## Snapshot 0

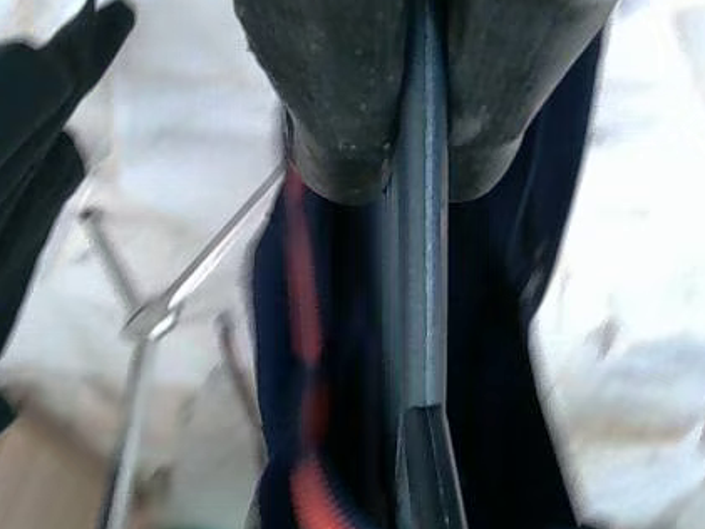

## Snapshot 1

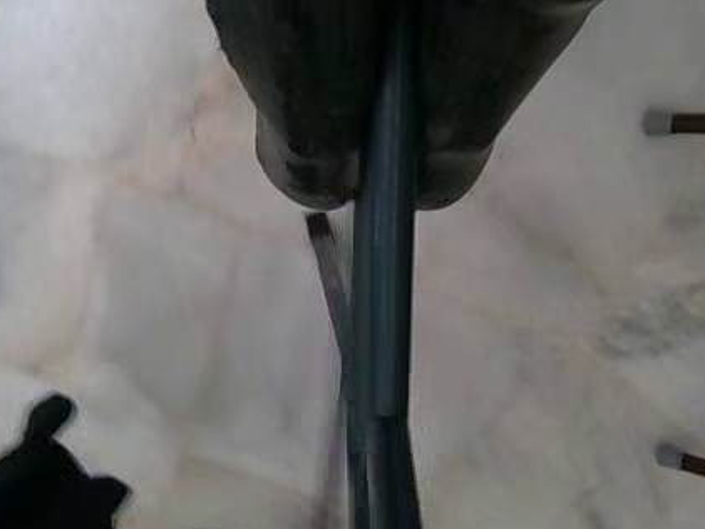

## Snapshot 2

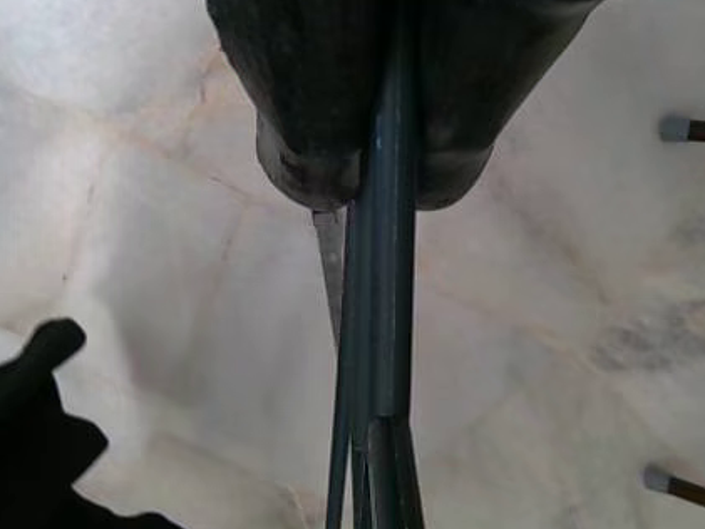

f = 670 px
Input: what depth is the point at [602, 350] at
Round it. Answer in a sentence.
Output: The image puts the point at [602, 350] at a depth of 71cm.
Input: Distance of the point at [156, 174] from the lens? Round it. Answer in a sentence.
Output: Along the camera's viewing axis, the point at [156, 174] is 65cm out.
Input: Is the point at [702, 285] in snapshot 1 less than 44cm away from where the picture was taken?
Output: nope
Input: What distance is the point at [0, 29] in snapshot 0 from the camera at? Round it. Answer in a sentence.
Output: From the look of it, the point at [0, 29] in snapshot 0 is 91cm from the camera.
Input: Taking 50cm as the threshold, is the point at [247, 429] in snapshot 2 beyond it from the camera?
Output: yep
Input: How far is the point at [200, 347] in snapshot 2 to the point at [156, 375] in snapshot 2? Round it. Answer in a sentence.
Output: In the real scene, the point at [200, 347] in snapshot 2 and the point at [156, 375] in snapshot 2 are separated by 6cm, point to point.
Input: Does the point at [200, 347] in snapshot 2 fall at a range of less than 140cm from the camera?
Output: yep
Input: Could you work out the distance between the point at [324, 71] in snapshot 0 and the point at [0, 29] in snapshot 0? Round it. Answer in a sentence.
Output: The distance separating the point at [324, 71] in snapshot 0 and the point at [0, 29] in snapshot 0 is roughly 102cm.
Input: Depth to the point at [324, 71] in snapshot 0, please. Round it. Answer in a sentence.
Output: Measured from the camera, the point at [324, 71] in snapshot 0 is 6cm away.
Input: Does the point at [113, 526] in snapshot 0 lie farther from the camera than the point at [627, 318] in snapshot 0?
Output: nope
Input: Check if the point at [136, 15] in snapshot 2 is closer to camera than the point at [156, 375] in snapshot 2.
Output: yep
